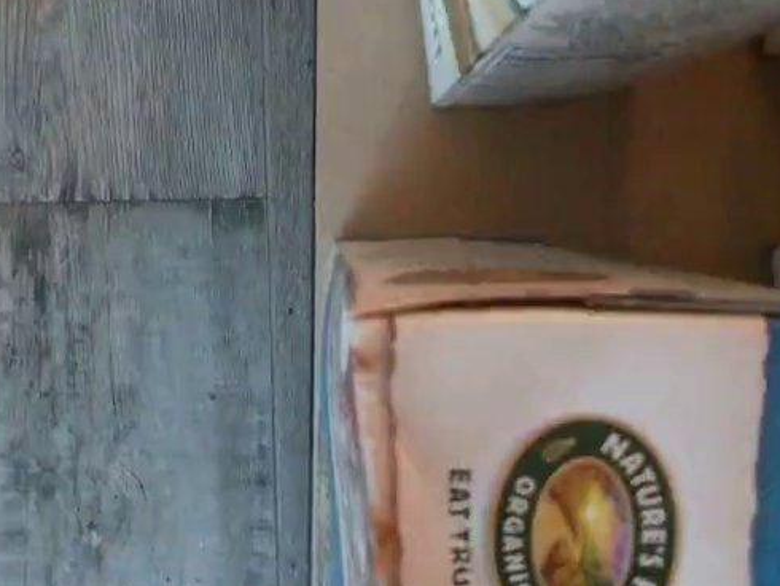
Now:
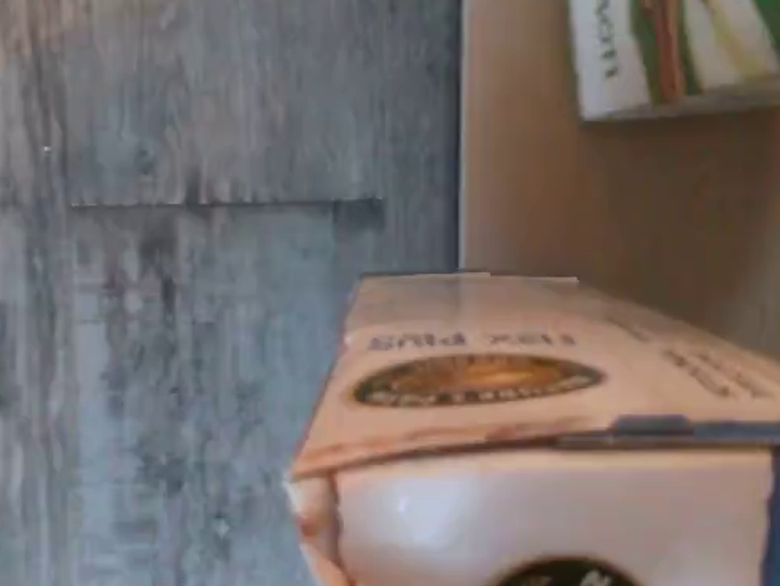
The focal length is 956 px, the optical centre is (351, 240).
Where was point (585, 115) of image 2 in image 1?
[434, 101]
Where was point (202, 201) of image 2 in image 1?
[78, 198]
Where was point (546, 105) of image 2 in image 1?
[401, 94]
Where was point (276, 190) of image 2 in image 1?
[154, 187]
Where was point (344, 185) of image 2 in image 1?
[224, 182]
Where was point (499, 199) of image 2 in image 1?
[353, 189]
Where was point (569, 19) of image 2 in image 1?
[420, 6]
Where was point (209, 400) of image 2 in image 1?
[83, 404]
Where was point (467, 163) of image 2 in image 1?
[321, 152]
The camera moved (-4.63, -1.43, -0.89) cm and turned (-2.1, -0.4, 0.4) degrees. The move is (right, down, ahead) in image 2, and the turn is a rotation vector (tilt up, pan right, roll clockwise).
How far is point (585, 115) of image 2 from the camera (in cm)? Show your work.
In image 1: (434, 101)
Lens distortion: small
Corrected for the turn = (434, 101) rotated by (2.1, 0.4, -0.4) degrees = (440, 64)
Shift in x = 440 - 585 = -145 px
Pixels from centre = 440 - 351 = 89 px
Depth = (focal length × move right - pixels from centre × move ahead) / shift = (956 × (-4.63) - 89 × (-0.89)) / (-145) = (-4426.28 - (-79.21)) / (-145) = -4347.07 / (-145) = 30.0 cm
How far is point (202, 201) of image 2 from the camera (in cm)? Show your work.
In image 1: (78, 198)
Lens distortion: small
Corrected for the turn = (78, 198) rotated by (2.1, 0.4, -0.4) degrees = (84, 165)
Shift in x = 84 - 202 = -118 px
Pixels from centre = 84 - 351 = -267 px
Depth = (focal length × move right - pixels from centre × move ahead) / shift = (956 × (-4.63) - (-267) × (-0.89)) / (-118) = (-4426.28 - 237.63) / (-118) = -4663.91 / (-118) = 39.5 cm
